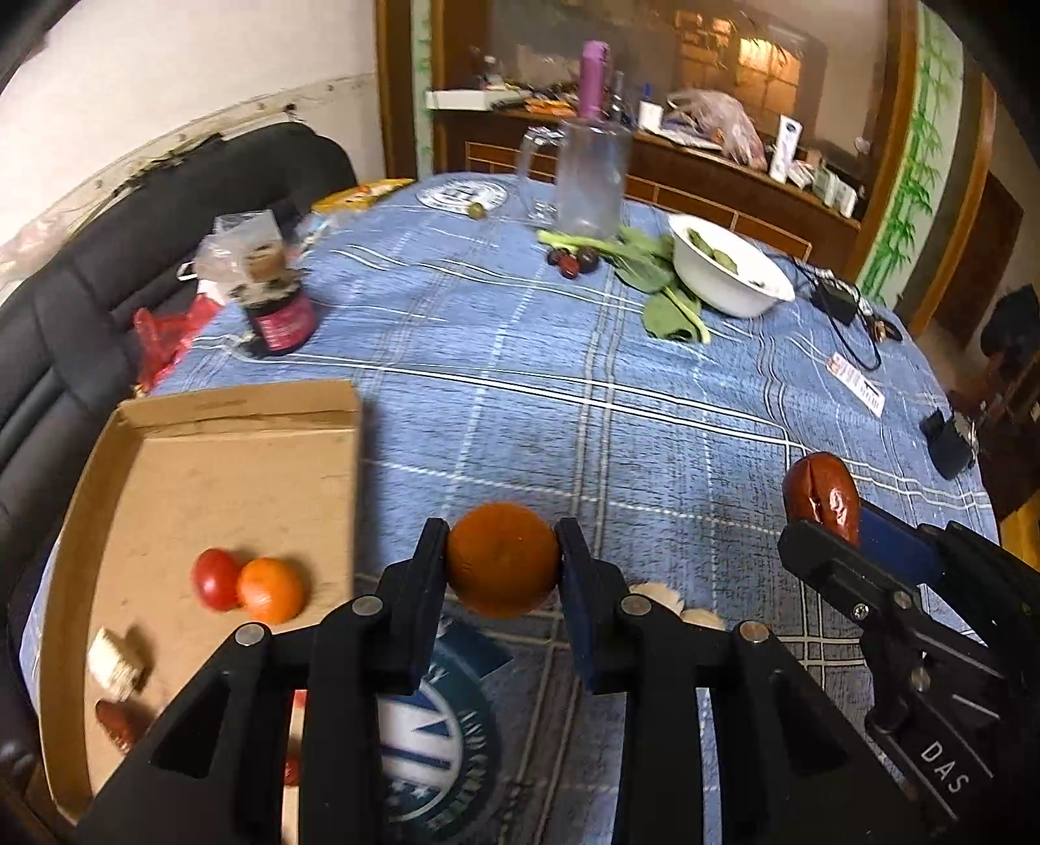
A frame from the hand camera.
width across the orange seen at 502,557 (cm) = 3
